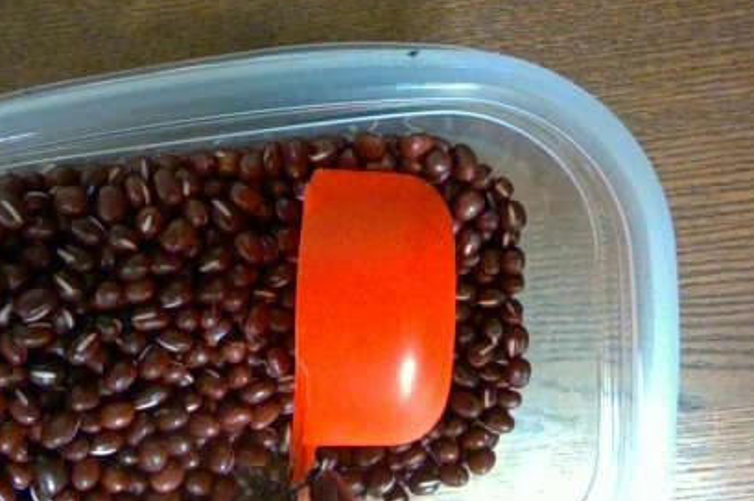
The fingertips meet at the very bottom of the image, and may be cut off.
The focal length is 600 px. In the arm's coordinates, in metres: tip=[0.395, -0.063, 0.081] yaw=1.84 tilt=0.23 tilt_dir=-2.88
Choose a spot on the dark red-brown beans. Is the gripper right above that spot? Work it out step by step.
Dark red-brown beans: at (89, 374)
Where the gripper would land: (302, 439)
Error right in the image ≈ -0.044 m
Error up in the image ≈ 0.010 m
Image right, in the arm's axes = (cos(yaw), sin(yaw)) = (cos(1.84), sin(1.84)) = (-0.266, 0.964)
Image up, in the arm's axes = (-sin(yaw), cos(yaw)) = (-0.964, -0.266)
Move = error right * image right + error up * image up = -0.044 * (-0.266, 0.964) + 0.010 * (-0.964, -0.266) = (0.002, -0.045) m
New position = tip + move = (0.395, -0.063) + (0.002, -0.045) = (0.397, -0.108) m
Length of the move = sqrt(0.002^2 + (-0.045)^2) = 0.045 m
Lined up (within 0.02 m)? 0.045 >= 0.02, so no
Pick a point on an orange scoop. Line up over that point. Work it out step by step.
Orange scoop: at (373, 310)
Where the gripper would land: (302, 439)
Error right in the image ≈ 0.013 m
Error up in the image ≈ 0.027 m
Image right, in the arm's axes = (cos(yaw), sin(yaw)) = (cos(1.84), sin(1.84)) = (-0.266, 0.964)
Image up, in the arm's axes = (-sin(yaw), cos(yaw)) = (-0.964, -0.266)
Move = error right * image right + error up * image up = 0.013 * (-0.266, 0.964) + 0.027 * (-0.964, -0.266) = (-0.029, 0.005) m
New position = tip + move = (0.395, -0.063) + (-0.029, 0.005) = (0.366, -0.058) m
Length of the move = sqrt((-0.029)^2 + 0.005^2) = 0.029 m
Lined up before moving (within 0.02 m)? 0.029 >= 0.02, so no
